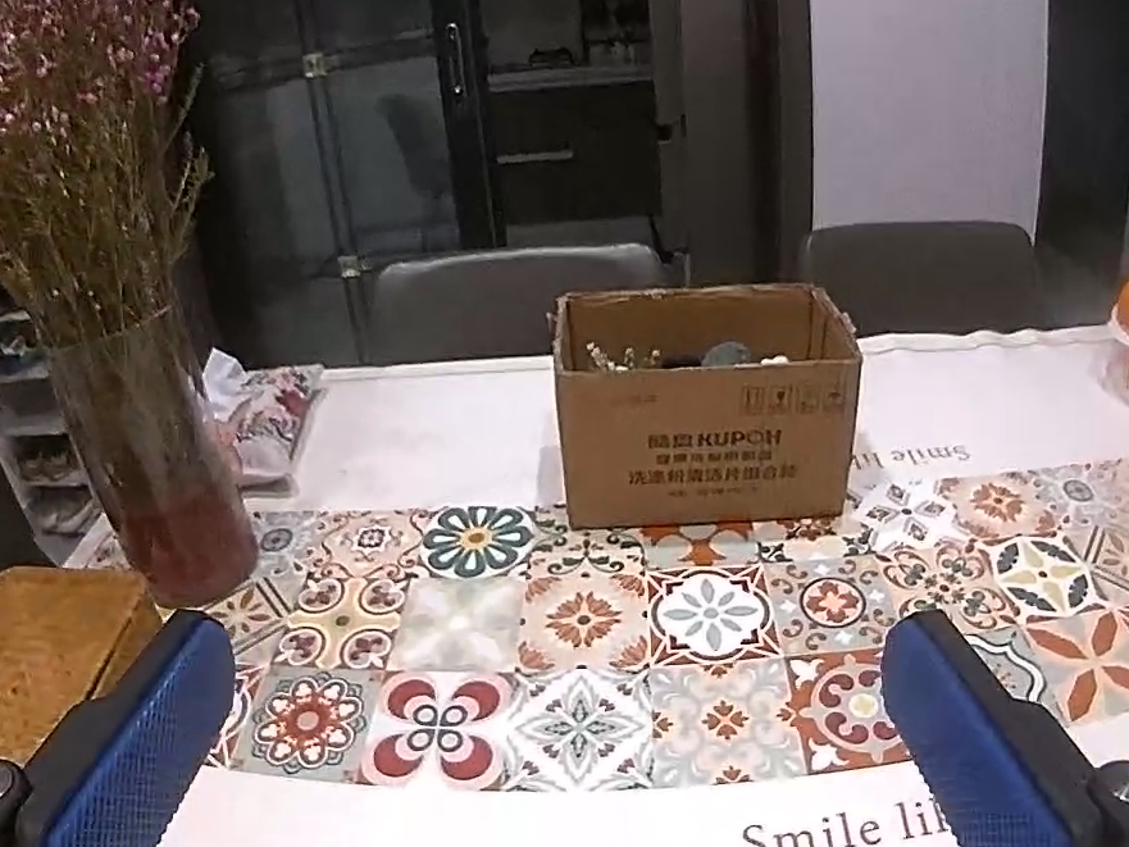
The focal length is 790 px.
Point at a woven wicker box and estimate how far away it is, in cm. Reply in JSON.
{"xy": [42, 641], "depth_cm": 43.4}
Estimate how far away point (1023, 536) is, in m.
0.575
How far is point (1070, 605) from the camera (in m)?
0.499
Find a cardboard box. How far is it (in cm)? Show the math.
Location: (663, 444)
Opposite edges: (557, 411), (857, 398)
Size in pixels = sqrt((857 - 557)^2 + (411 - 398)^2) = 300 px
Actual size ≈ 23.2 cm
Distance from the camera = focal length * actual size / size in pixels = 790 * 23.2 / 300 = 61.1 cm
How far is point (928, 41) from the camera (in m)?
1.461
